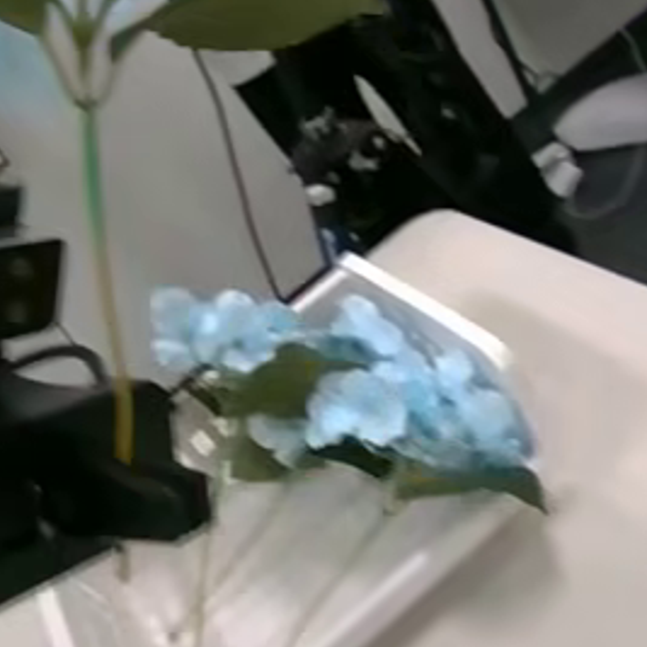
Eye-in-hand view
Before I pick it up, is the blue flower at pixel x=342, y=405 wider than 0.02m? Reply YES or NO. YES
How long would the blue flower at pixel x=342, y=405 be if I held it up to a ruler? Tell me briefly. Estimated 0.070m.
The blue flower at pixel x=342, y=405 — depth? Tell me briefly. Estimated at 0.652m.
